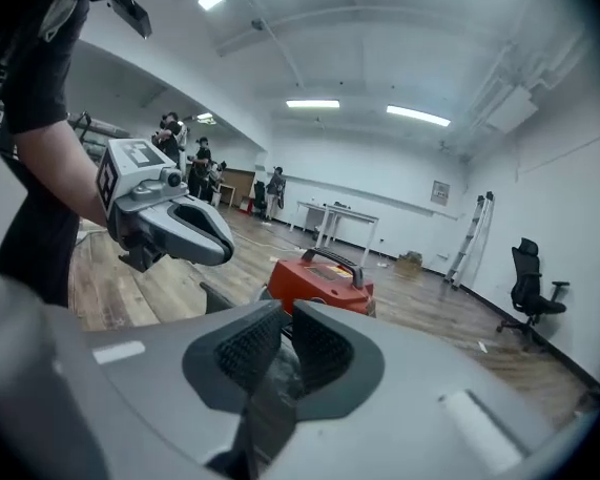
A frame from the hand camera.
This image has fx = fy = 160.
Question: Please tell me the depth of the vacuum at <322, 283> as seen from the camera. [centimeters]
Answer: Approximately 29.5 cm.

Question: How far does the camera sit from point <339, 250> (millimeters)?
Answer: Its depth is about 3243 mm.

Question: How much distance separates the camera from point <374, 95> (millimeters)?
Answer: Around 2484 mm.

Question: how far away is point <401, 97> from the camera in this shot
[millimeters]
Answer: That's 2250 mm.

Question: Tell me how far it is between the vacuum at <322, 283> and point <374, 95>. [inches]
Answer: The distance is about 166.1 in.

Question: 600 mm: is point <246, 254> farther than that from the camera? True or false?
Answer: true

